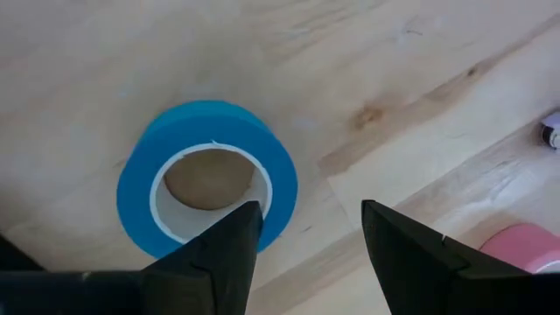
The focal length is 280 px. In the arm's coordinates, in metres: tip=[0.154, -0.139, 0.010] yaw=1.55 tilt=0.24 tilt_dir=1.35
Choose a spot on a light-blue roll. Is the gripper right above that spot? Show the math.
Light-blue roll: at (203, 125)
Going straight down, the gripper lands at: (293, 183)
Gap right in the picture ≈ -0.035 m
Gap up in the picture ≈ 0.037 m
Picture right, in the arm's axes = (cos(yaw), sin(yaw)) = (cos(1.55), sin(1.55)) = (0.021, 1.000)
Picture up, in the arm's axes = (-sin(yaw), cos(yaw)) = (-1.000, 0.021)
Move = gap right × picture right + gap up × picture up = -0.035 × (0.021, 1.000) + 0.037 × (-1.000, 0.021) = (-0.038, -0.034) m
Goal = tip + move = (0.154, -0.139) + (-0.038, -0.034) = (0.116, -0.173) m
Length of the move = √((-0.038)² + (-0.034)²) = 0.051 m
Lined up (within 0.02 m)? 0.051 ≥ 0.02, so no
